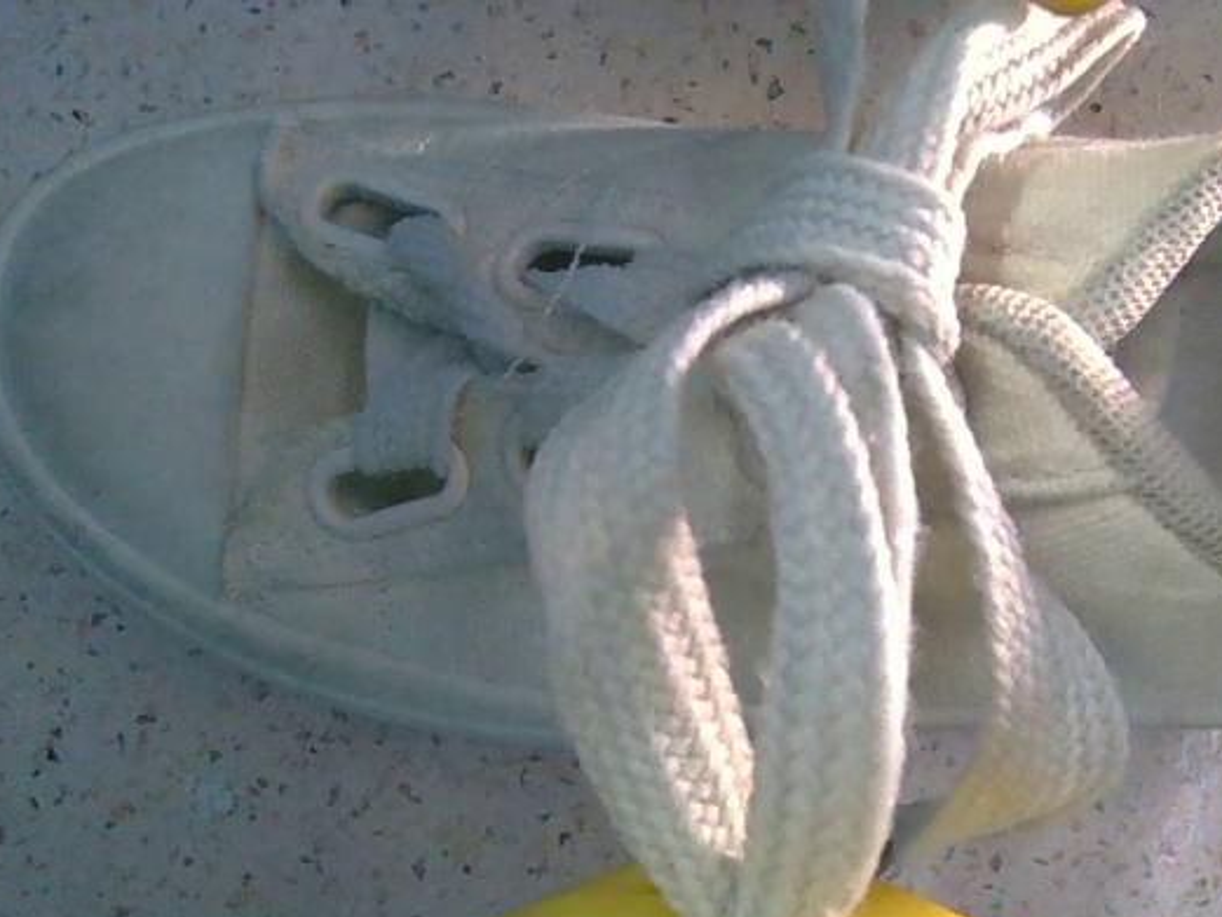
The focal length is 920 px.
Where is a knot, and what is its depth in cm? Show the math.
Position in the image: (852, 221)
Edge pixels: (758, 207), (955, 278)
Span in the image = √((955 - 758)² + (278 - 207)²) = 209 px
True span ≈ 1.8 cm
Depth = focal length · true span / span in the image = 920 · 1.8 / 209 = 7.9 cm
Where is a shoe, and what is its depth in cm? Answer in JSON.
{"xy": [425, 397], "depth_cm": 11.1}
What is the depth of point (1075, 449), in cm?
8.0
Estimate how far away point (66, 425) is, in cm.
12.2
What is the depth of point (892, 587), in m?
0.07
